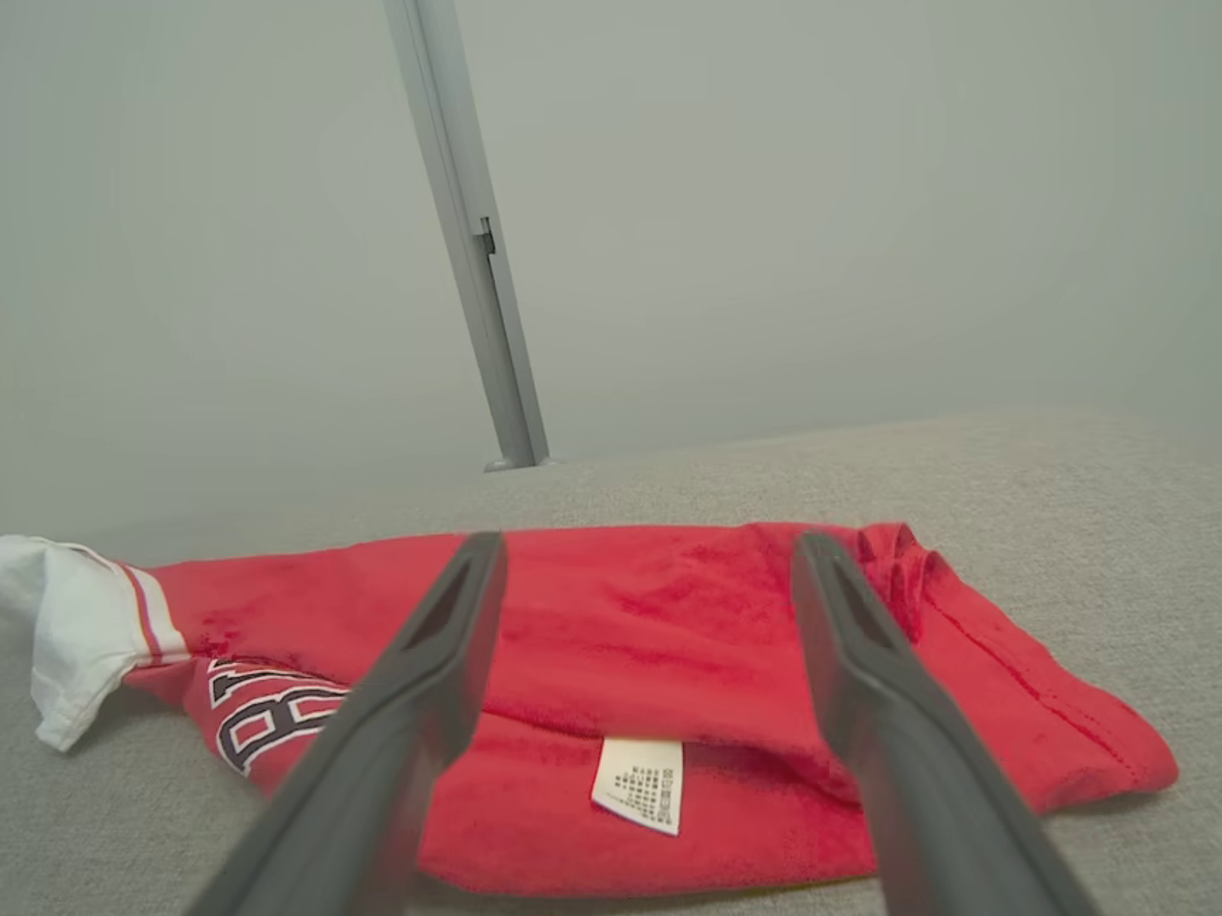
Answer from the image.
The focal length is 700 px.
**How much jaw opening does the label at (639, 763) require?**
~1.0 inches

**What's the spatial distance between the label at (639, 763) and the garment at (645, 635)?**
~2.0 inches

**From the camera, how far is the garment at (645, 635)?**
~9.8 inches

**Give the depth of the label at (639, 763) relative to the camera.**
~8.2 inches

